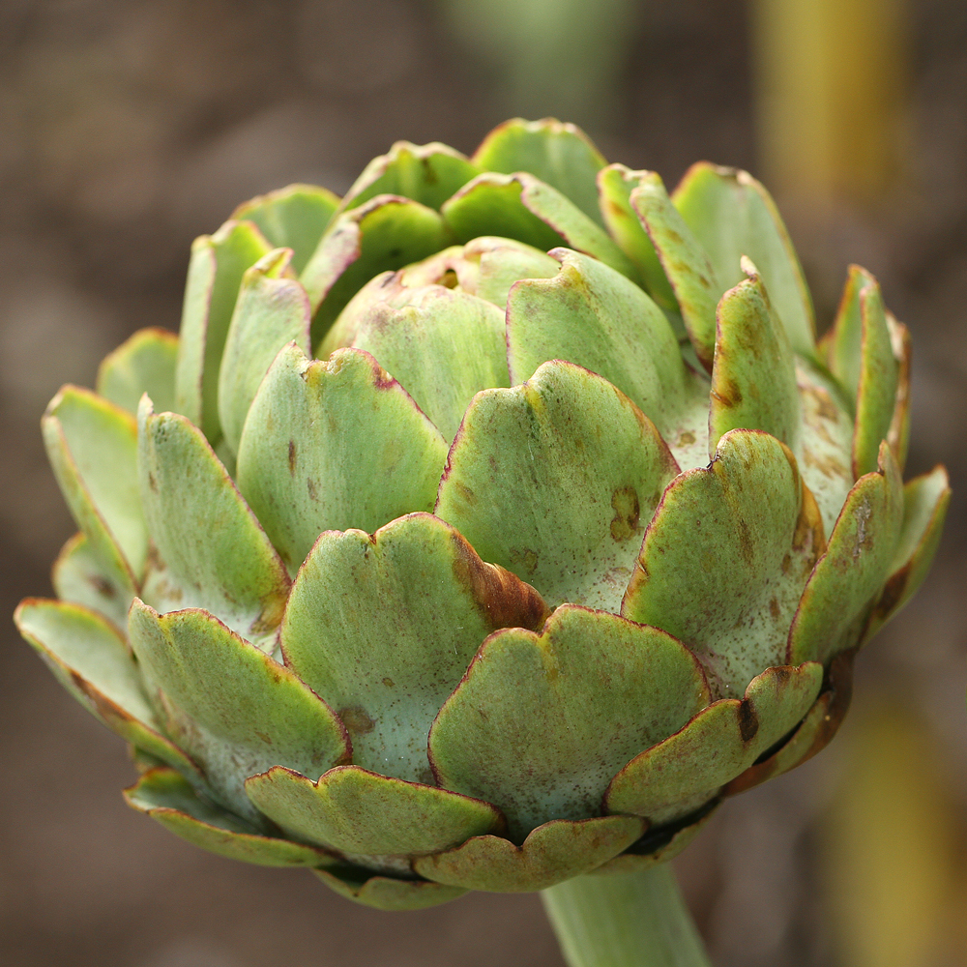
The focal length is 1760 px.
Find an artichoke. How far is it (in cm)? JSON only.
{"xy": [483, 519], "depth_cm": 18.0}
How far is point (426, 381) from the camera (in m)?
0.191
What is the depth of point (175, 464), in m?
0.192
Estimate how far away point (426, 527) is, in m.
0.174
